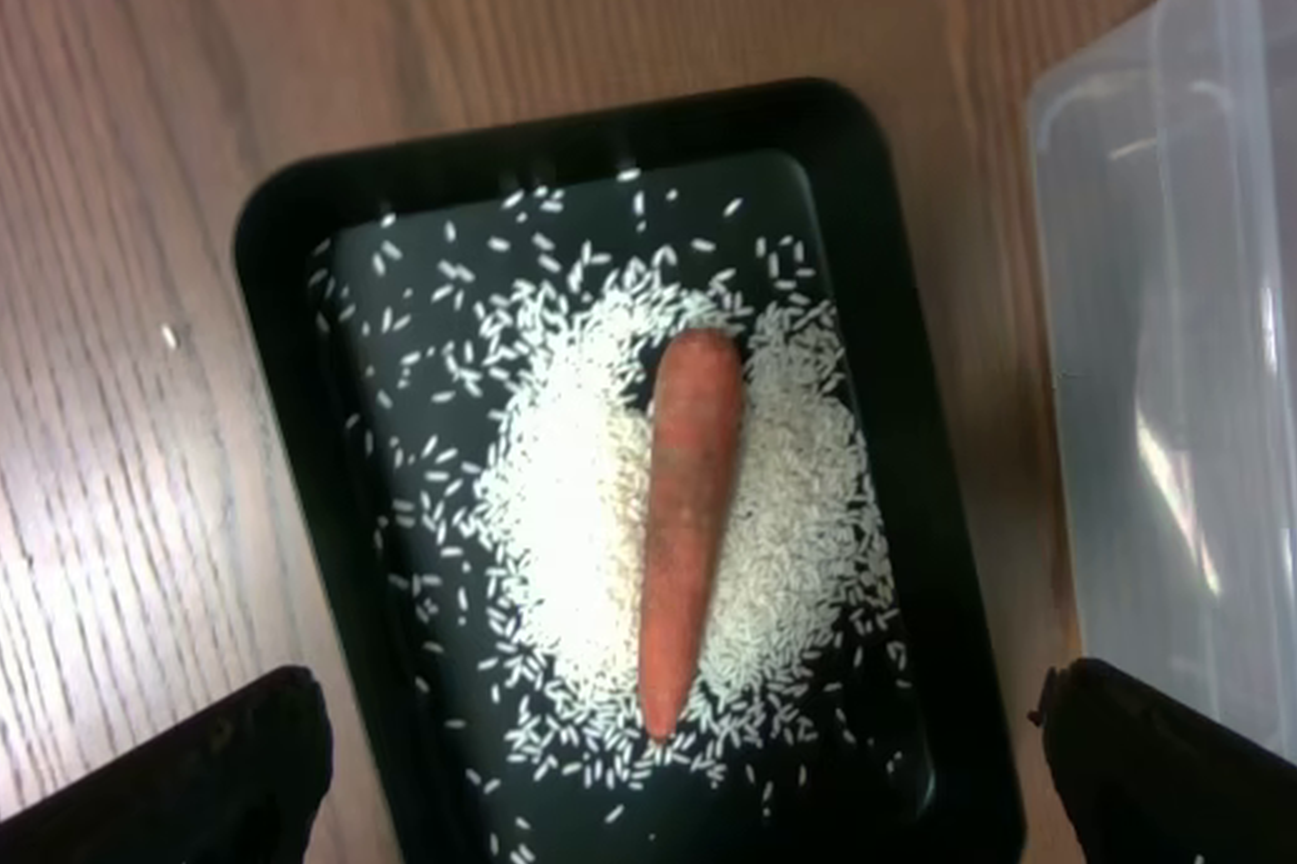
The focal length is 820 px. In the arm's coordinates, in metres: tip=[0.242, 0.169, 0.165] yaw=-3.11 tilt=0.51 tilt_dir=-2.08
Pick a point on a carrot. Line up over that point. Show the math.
Carrot: at (702, 366)
Going straight down, the gripper lands at: (530, 513)
Offset right in the image ≈ 0.049 m
Offset up in the image ≈ 0.047 m
Image right, in the arm's axes = (cos(yaw), sin(yaw)) = (cos(-3.11), sin(-3.11)) = (-1.000, -0.032)
Image up, in the arm's axes = (-sin(yaw), cos(yaw)) = (0.032, -1.000)
Move = offset right × image right + offset up × image up = 0.049 × (-1.000, -0.032) + 0.047 × (0.032, -1.000) = (-0.047, -0.049) m
New position = tip + move = (0.242, 0.169) + (-0.047, -0.049) = (0.195, 0.120) m
Distance to move = √((-0.047)² + (-0.049)²) = 0.068 m
Already lined up (within 0.02 m)? 0.068 ≥ 0.02, so no
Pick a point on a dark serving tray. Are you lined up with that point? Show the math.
Dark serving tray: at (779, 144)
Going straight down, the gripper lands at: (530, 513)
Offset right in the image ≈ 0.082 m
Offset up in the image ≈ 0.123 m
Image right, in the arm's axes = (cos(yaw), sin(yaw)) = (cos(-3.11), sin(-3.11)) = (-1.000, -0.032)
Image up, in the arm's axes = (-sin(yaw), cos(yaw)) = (0.032, -1.000)
Move = offset right × image right + offset up × image up = 0.082 × (-1.000, -0.032) + 0.123 × (0.032, -1.000) = (-0.078, -0.126) m
New position = tip + move = (0.242, 0.169) + (-0.078, -0.126) = (0.164, 0.043) m
Distance to move = √((-0.078)² + (-0.126)²) = 0.148 m
Lined up (within 0.02 m)? 0.148 ≥ 0.02, so no
